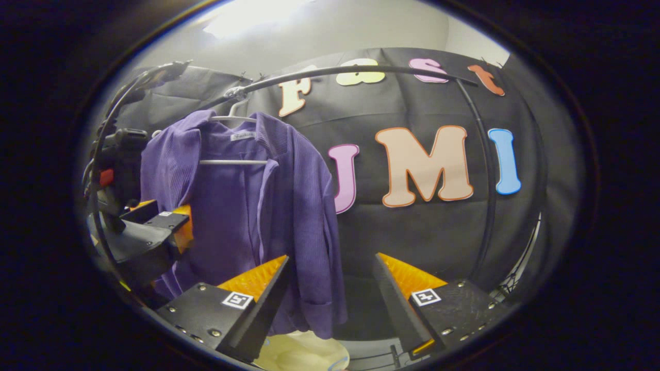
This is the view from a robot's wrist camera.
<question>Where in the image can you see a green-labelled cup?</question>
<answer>no green-labelled cup visible</answer>
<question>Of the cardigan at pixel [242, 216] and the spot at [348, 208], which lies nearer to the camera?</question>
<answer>the cardigan at pixel [242, 216]</answer>
